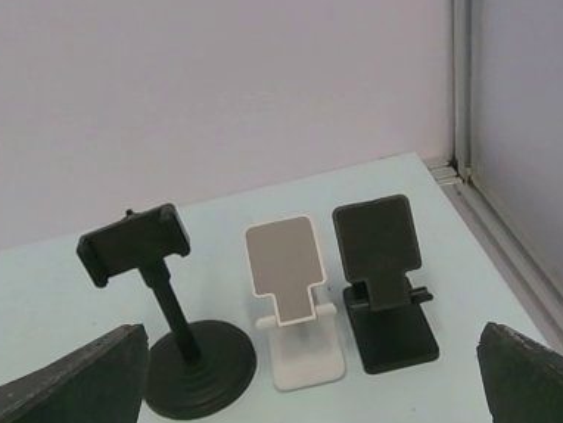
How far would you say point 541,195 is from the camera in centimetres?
61.5

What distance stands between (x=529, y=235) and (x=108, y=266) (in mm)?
472

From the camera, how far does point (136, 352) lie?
14.1 cm

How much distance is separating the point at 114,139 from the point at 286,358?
14.79 inches

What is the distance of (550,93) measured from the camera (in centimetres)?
56.2

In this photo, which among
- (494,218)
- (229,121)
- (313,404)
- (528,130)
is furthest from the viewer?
(229,121)

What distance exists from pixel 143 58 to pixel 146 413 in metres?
0.403

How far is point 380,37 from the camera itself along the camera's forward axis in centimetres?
72.0

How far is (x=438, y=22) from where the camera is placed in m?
0.721

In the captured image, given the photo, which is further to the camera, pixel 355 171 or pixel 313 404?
pixel 355 171

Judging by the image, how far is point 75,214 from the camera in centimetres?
78.6

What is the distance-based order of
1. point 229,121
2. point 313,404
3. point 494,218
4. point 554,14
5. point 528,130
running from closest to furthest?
point 313,404 → point 554,14 → point 528,130 → point 494,218 → point 229,121

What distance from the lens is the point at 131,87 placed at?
0.710 m

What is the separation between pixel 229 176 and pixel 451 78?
318 millimetres

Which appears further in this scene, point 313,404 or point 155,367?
point 155,367

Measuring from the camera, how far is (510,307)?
1.743ft

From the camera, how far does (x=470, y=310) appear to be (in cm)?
53.7

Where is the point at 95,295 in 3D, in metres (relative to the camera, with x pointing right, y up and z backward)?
(-0.214, -0.098, -0.670)

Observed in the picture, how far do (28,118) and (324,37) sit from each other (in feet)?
1.196

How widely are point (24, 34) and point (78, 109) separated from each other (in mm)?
96

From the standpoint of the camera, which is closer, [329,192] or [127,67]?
[127,67]

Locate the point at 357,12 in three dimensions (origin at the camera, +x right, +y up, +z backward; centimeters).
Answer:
(9.1, 23.3, -70.2)

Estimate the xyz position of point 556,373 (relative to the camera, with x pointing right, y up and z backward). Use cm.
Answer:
(5.1, -3.0, -10.0)
